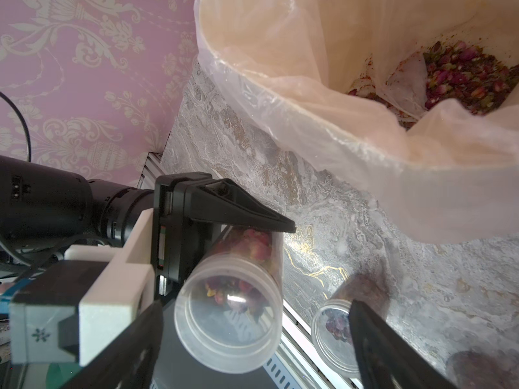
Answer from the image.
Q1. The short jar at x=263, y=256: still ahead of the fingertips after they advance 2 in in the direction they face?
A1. No.

